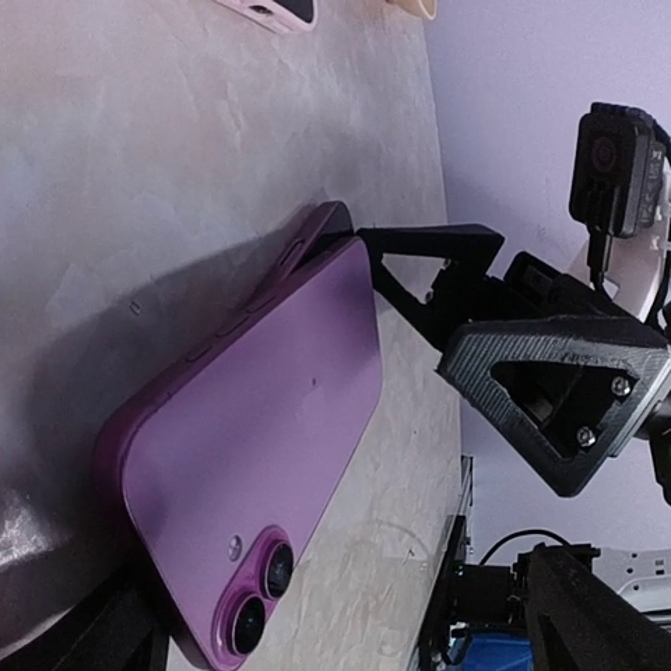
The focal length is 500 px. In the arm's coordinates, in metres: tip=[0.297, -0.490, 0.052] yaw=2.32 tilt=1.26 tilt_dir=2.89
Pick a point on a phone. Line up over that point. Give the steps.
Phone: pixel (287, 20)
Where the gripper would land: (244, 564)
Gap right in the picture ≈ 0.027 m
Gap up in the picture ≈ 0.162 m
Picture right, in the arm's axes = (cos(yaw), sin(yaw)) = (cos(2.32), sin(2.32)) = (-0.681, 0.732)
Picture up, in the arm's axes = (-sin(yaw), cos(yaw)) = (-0.732, -0.681)
Move = gap right * picture right + gap up * picture up = 0.027 * (-0.681, 0.732) + 0.162 * (-0.732, -0.681) = (-0.137, -0.091) m
Goal = tip + move = (0.297, -0.490) + (-0.137, -0.091) = (0.160, -0.581) m
Distance to move = sqrt((-0.137)^2 + (-0.091)^2) = 0.164 m
Lined up before moving (within 0.02 m)? 0.164 >= 0.02, so no
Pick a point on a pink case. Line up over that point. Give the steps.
Pink case: pixel (234, 448)
Where the gripper would land: (244, 564)
Gap right in the picture ≈ -0.002 m
Gap up in the picture ≈ 0.028 m
Picture right, in the arm's axes = (cos(yaw), sin(yaw)) = (cos(2.32), sin(2.32)) = (-0.681, 0.732)
Picture up, in the arm's axes = (-sin(yaw), cos(yaw)) = (-0.732, -0.681)
Move = gap right * picture right + gap up * picture up = -0.002 * (-0.681, 0.732) + 0.028 * (-0.732, -0.681) = (-0.019, -0.021) m
Goal = tip + move = (0.297, -0.490) + (-0.019, -0.021) = (0.278, -0.511) m
Distance to move = sqrt((-0.019)^2 + (-0.021)^2) = 0.028 m
Lined up before moving (within 0.02 m)? 0.028 >= 0.02, so no
